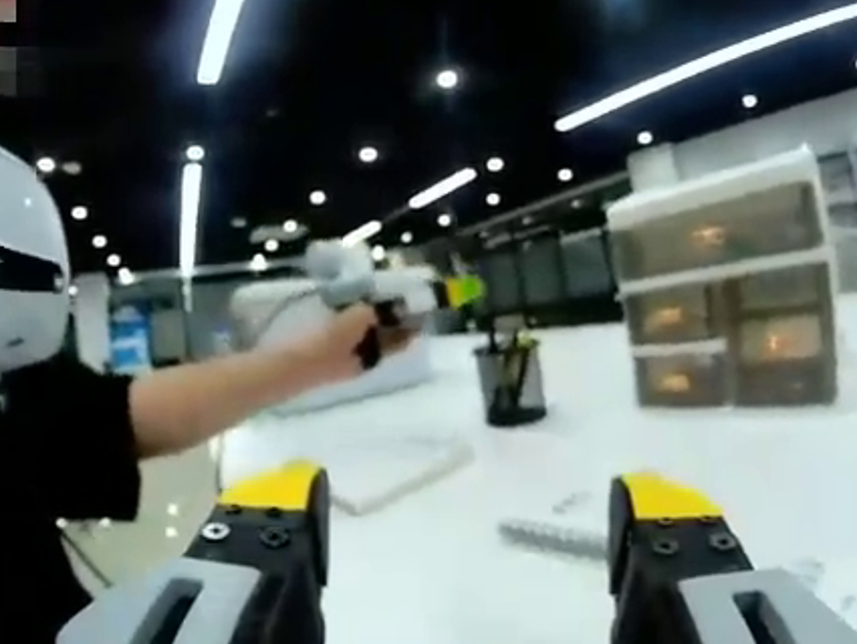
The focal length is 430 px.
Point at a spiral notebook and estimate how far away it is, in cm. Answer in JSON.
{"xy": [553, 538], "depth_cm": 21.9}
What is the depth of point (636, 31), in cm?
285.1
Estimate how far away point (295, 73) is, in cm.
277.3
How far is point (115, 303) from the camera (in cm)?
440.3
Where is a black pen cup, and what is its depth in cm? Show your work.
Position in the image: (511, 380)
Endpoints: (480, 381), (542, 373)
Apparent size = √((542 − 480)² + (381 − 373)²) = 63 px
Physical size ≈ 7.6 cm
Distance = focal length × physical size / apparent size = 430 × 7.6 / 63 = 51.9 cm
